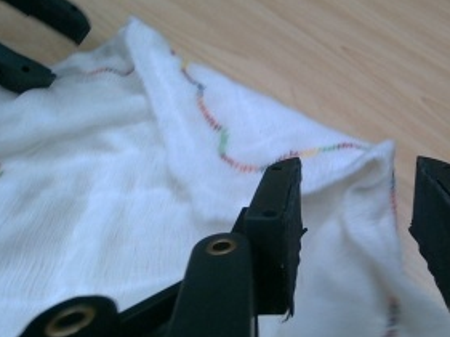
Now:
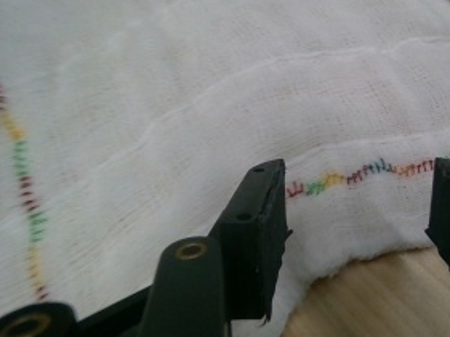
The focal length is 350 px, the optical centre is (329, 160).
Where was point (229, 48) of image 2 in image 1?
[118, 284]
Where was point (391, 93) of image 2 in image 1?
hidden
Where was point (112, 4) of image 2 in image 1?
[5, 243]
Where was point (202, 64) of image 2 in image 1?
hidden
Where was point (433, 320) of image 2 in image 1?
out of view
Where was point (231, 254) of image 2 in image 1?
on the gripper
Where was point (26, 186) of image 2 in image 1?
out of view
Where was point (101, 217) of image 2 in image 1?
out of view
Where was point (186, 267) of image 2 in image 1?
on the gripper
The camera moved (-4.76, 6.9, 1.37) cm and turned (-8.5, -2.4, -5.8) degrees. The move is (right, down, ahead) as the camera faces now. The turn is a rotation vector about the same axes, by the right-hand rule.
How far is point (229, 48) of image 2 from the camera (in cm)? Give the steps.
In image 1: (118, 284)
Lens distortion: small
Without the rotation = (118, 284) rotated by (8.5, 2.4, 5.8) degrees = (136, 206)
Parallax in y = 206 - 48 = 158 px
Pixels from centre = 206 - 160 = 46 px
Depth = (focal length * move down - pixels from centre * move ahead) / parallax = (350 * 6.9 - 46 * 1.37) / 158 = (2415 - 63.02) / 158 = 2351.98 / 158 = 14.9 cm
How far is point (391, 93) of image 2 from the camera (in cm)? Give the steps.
In image 1: hidden, so can't triangulate
Depth: about 15.1 cm
